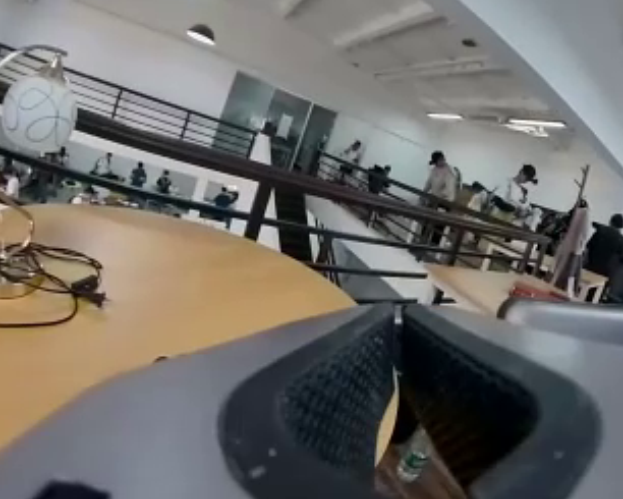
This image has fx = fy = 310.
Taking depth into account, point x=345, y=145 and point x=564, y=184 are 434.3 cm apart.
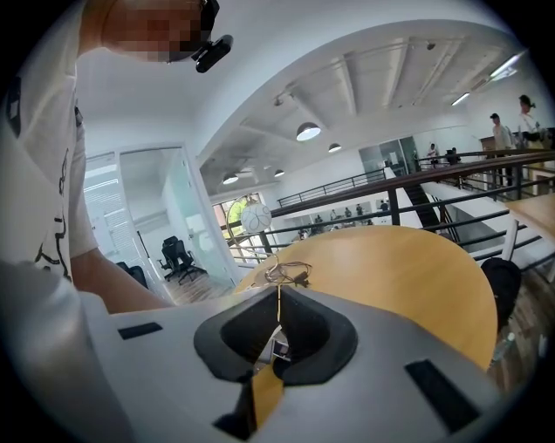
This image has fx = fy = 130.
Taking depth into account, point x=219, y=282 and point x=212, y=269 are 34.6 cm apart.
